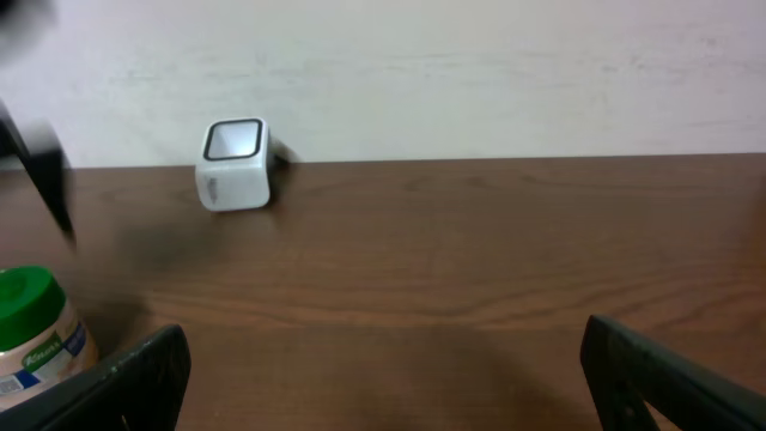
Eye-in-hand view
how far is the jar off the gripper centerline, left or right?
=> 225 mm left
What is the depth value of the jar?
=> 261 mm
